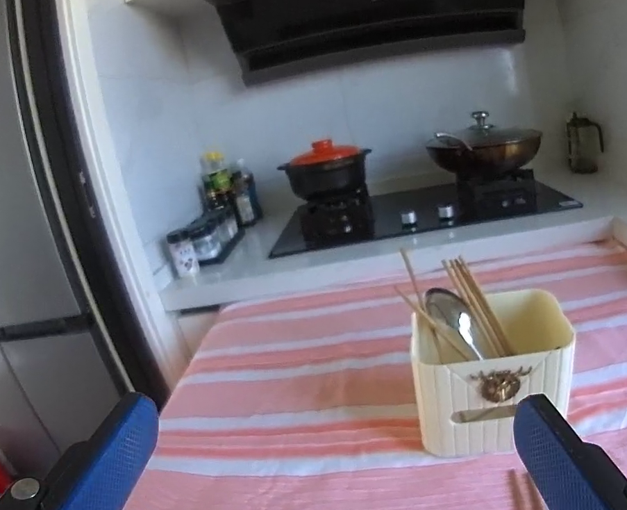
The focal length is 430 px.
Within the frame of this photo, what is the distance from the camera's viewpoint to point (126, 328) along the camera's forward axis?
2.943 feet

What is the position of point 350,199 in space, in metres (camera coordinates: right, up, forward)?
(0.097, 0.146, 1.112)

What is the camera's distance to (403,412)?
487 mm

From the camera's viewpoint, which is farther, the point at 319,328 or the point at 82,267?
the point at 82,267

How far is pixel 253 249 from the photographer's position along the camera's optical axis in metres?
1.098

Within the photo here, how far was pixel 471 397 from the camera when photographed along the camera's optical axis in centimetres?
36.9

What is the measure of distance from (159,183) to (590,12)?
131.6 cm

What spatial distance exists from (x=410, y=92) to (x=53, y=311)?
121.4 cm

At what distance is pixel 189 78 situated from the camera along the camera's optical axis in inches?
51.51

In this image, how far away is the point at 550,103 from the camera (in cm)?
121.5

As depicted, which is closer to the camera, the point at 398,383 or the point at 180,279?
the point at 398,383

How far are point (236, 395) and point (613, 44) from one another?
1254 mm

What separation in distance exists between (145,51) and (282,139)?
536mm

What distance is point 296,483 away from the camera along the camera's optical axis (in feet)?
1.361

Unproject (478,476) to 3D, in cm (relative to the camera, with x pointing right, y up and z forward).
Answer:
(16.3, -22.0, 36.4)

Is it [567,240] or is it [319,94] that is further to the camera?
[319,94]

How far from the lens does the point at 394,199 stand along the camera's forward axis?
124.2cm

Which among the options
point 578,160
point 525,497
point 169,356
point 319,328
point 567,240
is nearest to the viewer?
point 525,497

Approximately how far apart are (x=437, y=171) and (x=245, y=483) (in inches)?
45.88

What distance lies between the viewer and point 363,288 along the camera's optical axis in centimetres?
84.6

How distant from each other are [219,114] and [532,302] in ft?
3.924

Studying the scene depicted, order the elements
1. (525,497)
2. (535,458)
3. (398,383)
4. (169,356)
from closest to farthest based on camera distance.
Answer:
(535,458) → (525,497) → (398,383) → (169,356)

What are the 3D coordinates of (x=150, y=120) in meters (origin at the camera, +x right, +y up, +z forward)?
(-0.423, 0.349, 1.018)
